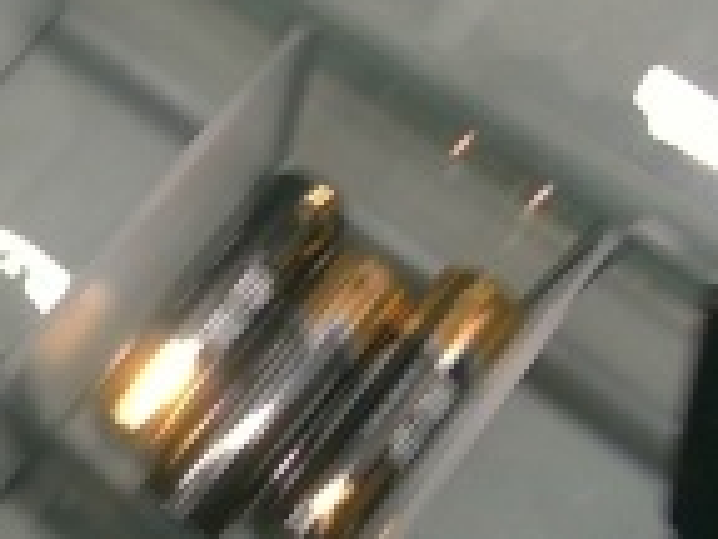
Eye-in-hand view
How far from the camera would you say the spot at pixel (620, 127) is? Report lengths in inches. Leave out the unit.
7.7
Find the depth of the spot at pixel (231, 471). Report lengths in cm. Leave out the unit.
15.7
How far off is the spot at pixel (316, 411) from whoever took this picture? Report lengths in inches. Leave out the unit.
6.3
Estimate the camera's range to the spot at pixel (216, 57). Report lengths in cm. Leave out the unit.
18.8
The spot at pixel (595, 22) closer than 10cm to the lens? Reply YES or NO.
NO
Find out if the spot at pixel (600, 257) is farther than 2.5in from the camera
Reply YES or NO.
YES
